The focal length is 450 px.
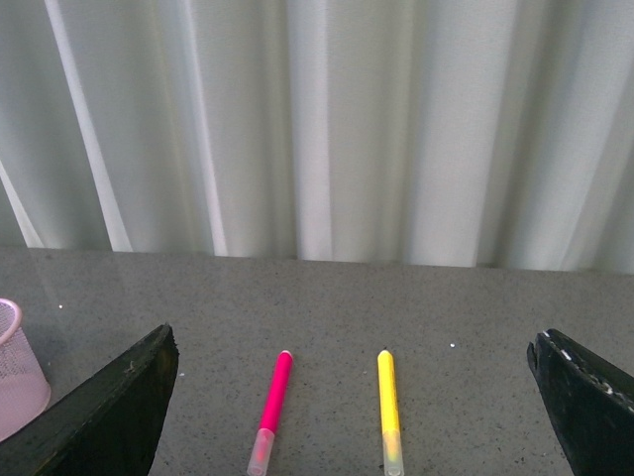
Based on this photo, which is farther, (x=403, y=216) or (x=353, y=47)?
(x=403, y=216)

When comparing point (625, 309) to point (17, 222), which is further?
point (17, 222)

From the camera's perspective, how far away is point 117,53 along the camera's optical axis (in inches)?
21.69

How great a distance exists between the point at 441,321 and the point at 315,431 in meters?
0.22

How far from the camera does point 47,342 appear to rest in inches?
19.94

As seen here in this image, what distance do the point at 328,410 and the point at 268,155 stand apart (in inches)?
13.80

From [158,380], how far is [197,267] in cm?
58.3

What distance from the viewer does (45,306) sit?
1.868 ft

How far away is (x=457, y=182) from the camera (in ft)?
1.91

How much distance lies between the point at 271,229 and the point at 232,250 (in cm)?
6.7

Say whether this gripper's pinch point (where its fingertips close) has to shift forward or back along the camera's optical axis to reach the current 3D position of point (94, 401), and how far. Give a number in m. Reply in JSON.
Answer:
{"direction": "back", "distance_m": 0.028}

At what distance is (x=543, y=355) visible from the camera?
0.10m

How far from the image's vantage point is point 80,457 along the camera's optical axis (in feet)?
0.21

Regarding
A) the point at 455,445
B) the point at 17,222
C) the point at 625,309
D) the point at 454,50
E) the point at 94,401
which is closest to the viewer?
the point at 94,401

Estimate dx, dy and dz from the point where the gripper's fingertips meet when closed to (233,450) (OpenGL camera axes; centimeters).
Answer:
(-7.9, -15.7, -27.2)

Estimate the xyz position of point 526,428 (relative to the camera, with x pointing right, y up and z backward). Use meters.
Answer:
(0.185, -0.168, -0.386)

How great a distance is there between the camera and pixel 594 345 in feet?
1.58

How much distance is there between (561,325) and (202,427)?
0.41 meters

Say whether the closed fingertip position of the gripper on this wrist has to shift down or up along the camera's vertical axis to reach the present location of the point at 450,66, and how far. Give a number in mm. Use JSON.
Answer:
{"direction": "up", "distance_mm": 221}

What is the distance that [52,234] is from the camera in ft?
2.28

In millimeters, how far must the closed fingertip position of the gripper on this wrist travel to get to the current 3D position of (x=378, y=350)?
399

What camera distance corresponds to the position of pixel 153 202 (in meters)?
0.66

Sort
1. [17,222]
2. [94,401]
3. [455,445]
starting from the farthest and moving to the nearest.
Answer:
[17,222], [455,445], [94,401]

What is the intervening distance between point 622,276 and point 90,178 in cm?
77.5

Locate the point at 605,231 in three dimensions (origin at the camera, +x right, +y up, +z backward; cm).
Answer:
(41.0, 0.9, -62.3)

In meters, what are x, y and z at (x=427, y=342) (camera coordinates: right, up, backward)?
(0.123, -0.116, -0.492)
